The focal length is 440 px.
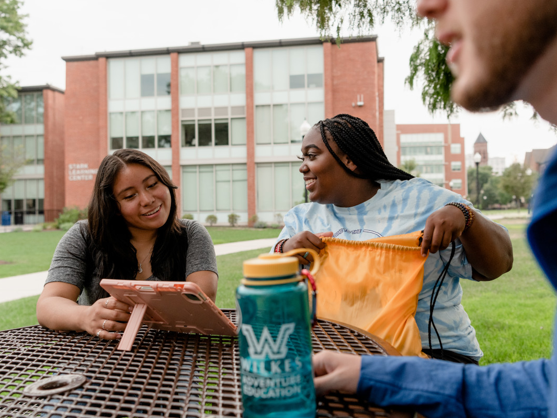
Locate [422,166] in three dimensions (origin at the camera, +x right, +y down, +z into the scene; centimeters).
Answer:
(2176, -641, 6752)

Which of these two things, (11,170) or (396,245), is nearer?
(396,245)

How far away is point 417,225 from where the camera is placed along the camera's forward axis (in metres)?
2.08

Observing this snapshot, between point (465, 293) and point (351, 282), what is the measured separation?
5.29 m

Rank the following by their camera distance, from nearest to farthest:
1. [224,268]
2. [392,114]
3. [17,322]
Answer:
1. [17,322]
2. [224,268]
3. [392,114]

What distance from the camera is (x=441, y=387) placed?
0.96 meters

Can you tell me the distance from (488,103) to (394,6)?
10.9ft

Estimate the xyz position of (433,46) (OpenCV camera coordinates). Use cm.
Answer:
(130, -136, 377)

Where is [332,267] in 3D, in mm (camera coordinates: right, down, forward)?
(236, 255, 1950)

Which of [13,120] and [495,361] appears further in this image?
[13,120]

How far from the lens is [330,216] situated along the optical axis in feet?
7.75

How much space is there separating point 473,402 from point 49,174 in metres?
31.3

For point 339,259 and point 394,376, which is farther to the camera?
point 339,259

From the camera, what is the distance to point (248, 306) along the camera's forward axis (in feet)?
2.72

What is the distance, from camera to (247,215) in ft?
75.7

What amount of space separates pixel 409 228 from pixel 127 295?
129 centimetres

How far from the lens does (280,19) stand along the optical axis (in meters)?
3.74

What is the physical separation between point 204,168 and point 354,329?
73.6 feet

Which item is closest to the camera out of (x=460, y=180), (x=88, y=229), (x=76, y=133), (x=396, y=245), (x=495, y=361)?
(x=396, y=245)

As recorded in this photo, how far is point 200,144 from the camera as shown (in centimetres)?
2339

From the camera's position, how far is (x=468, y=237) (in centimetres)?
183

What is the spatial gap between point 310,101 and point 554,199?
883 inches

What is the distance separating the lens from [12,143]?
94.4 ft
